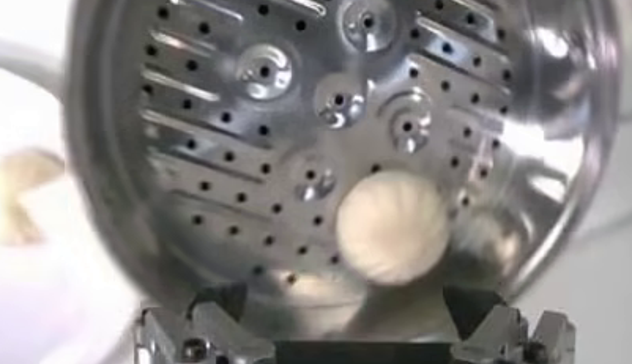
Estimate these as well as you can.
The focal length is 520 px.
pixel (x=82, y=226) distance from lens ... 27.4 cm
pixel (x=202, y=238) depth from viewpoint ... 34.2 cm
pixel (x=613, y=240) depth (from camera) ... 59.4 cm
lens-to-pixel (x=273, y=51) distance ... 32.1 cm
pixel (x=431, y=14) depth estimate ... 33.2 cm
